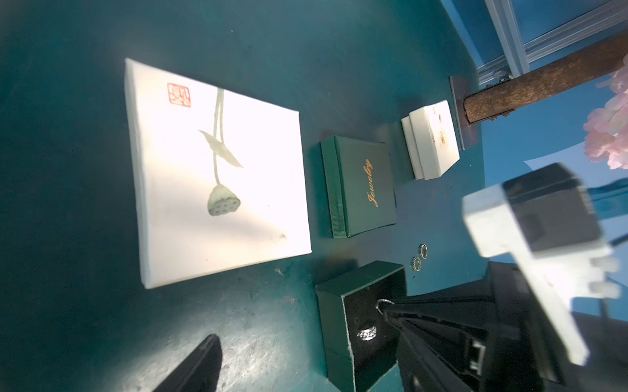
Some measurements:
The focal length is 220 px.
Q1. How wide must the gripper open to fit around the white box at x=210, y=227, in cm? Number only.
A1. 8.4

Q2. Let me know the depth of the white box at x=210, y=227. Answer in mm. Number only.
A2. 103

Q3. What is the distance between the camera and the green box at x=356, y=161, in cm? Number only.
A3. 20.0

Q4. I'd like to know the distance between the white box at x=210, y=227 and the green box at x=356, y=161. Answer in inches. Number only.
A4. 5.5

